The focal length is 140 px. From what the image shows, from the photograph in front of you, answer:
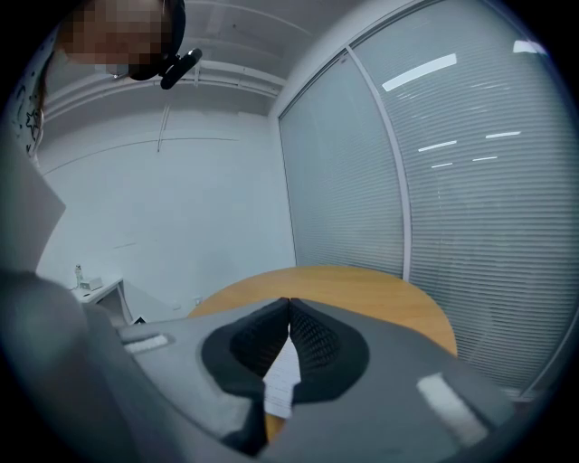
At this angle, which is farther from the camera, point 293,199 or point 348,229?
point 293,199

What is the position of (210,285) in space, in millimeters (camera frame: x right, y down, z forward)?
(-858, 593, 1282)

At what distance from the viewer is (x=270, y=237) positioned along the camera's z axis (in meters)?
1.615

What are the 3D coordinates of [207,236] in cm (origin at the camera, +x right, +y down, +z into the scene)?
(-85.9, 6.7, 128.9)

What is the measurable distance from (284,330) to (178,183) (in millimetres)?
1659

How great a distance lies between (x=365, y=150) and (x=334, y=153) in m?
0.259

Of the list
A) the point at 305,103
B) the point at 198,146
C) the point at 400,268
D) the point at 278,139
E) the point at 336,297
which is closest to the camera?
the point at 336,297

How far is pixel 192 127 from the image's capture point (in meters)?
1.178

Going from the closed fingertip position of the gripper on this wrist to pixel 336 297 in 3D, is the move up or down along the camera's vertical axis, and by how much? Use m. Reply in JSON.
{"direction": "down", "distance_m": 0.232}

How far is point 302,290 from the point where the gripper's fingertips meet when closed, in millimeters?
577

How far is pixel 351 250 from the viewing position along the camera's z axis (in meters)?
0.917

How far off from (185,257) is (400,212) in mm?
1782

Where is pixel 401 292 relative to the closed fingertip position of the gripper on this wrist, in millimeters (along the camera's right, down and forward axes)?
(466, 207, 339)

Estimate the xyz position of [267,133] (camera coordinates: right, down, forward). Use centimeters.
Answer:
(-32.1, -134.1, 164.9)

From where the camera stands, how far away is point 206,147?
50.28 inches

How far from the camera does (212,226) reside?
1313 millimetres

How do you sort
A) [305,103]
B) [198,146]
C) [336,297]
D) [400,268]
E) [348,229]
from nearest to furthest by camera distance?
[336,297] < [400,268] < [348,229] < [305,103] < [198,146]

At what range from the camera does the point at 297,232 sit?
1.456 metres

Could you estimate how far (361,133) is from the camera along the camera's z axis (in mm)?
708

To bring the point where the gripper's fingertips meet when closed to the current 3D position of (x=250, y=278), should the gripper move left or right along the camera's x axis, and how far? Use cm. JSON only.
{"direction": "left", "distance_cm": 25.8}

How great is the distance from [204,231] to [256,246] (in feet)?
1.903

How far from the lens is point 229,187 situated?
1405mm

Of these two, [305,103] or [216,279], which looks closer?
[305,103]

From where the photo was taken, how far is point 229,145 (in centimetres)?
140.5

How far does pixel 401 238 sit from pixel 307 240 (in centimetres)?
83.6

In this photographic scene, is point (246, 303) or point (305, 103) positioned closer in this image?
point (246, 303)

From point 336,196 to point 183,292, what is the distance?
1731 mm
